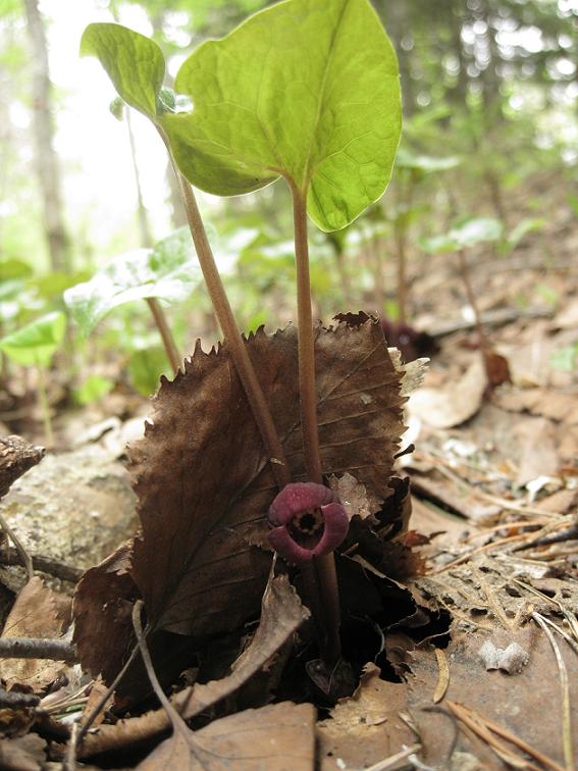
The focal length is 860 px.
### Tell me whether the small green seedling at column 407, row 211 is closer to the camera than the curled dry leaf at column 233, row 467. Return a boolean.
False

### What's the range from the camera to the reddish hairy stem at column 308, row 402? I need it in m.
Roughly 0.157 meters.

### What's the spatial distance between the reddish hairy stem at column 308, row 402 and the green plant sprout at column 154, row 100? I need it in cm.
Close to 5.9 centimeters.

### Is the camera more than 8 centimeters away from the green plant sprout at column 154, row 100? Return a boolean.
True

